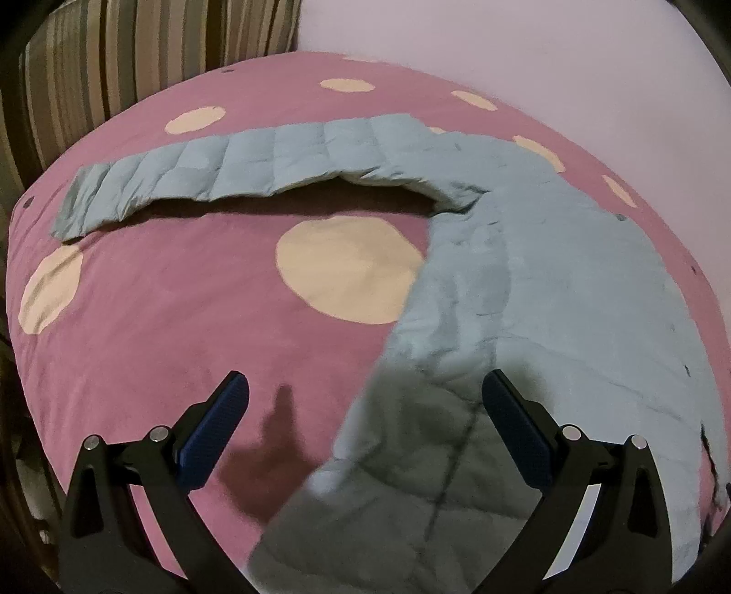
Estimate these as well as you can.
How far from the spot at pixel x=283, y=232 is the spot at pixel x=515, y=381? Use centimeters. It's about 18.1 cm.
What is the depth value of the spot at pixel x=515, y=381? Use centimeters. The depth is 13.7 cm.
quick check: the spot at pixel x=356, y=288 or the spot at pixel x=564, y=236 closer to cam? It's the spot at pixel x=356, y=288.
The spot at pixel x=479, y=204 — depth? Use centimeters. Depth: 22.4 cm.
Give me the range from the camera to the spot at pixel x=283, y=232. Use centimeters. The depth is 19.4 cm.
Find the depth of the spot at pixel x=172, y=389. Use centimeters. Looks like 12.3 cm.
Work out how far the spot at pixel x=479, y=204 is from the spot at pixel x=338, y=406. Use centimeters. About 19.8 cm.
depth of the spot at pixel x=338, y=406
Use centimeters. 13.5 cm from the camera.
